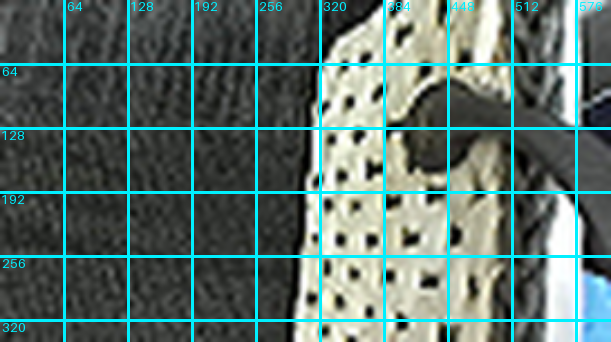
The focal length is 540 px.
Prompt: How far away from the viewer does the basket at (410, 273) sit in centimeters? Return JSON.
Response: {"result_cm": 18.6}

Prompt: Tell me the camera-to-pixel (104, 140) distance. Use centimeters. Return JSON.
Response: {"result_cm": 26.6}

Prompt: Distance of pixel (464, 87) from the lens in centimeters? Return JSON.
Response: {"result_cm": 16.1}

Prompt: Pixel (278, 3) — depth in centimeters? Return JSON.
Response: {"result_cm": 30.7}

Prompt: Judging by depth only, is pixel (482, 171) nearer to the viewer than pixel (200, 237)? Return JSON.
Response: {"result": true}

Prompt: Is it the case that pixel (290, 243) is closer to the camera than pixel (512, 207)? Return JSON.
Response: {"result": false}

